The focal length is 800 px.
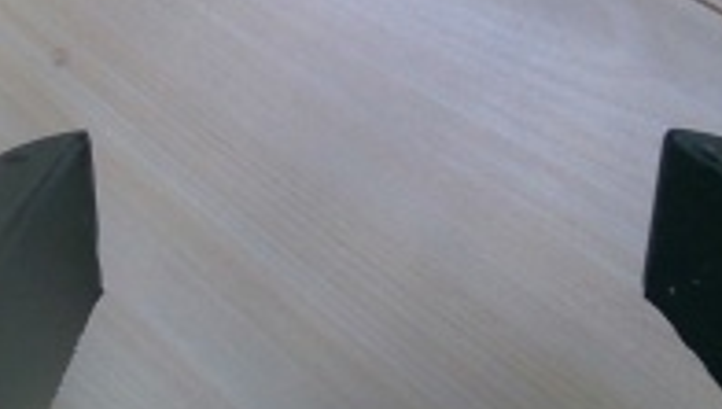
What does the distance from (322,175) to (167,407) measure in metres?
0.072

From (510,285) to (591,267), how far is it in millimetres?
19

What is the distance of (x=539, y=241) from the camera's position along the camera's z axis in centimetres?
19.2

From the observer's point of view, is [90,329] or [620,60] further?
[90,329]

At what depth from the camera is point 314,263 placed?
0.206 metres

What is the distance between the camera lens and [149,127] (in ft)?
0.734

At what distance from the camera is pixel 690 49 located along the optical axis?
0.622 feet

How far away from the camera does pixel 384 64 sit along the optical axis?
0.208m

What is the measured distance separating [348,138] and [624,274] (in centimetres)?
7.4

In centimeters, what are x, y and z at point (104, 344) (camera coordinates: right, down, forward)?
(-7.0, 3.8, 21.7)

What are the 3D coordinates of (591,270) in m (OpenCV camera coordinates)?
(0.052, 0.015, 0.188)

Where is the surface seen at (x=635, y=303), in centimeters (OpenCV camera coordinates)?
(6.1, 2.2, 18.5)

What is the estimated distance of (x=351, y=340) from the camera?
200mm

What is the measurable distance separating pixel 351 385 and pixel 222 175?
0.065 m

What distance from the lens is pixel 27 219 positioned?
7.7cm

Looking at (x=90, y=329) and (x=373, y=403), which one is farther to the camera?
(x=90, y=329)

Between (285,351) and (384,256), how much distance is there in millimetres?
35

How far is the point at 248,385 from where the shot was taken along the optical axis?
205 millimetres

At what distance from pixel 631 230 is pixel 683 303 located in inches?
3.76

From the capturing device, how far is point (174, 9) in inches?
8.94
